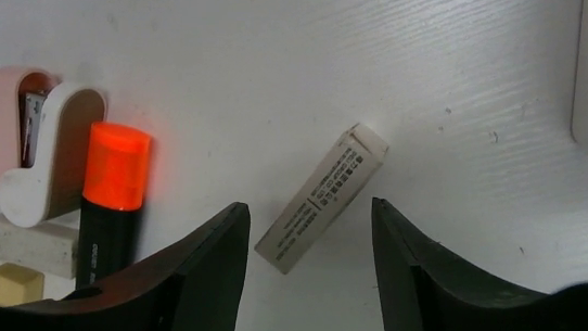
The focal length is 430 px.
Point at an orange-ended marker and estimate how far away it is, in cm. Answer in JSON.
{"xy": [119, 148], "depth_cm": 17.5}
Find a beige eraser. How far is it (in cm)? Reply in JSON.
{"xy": [13, 283], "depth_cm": 20.9}
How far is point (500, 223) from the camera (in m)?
0.160
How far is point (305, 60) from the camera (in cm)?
16.7
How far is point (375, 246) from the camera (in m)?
0.136
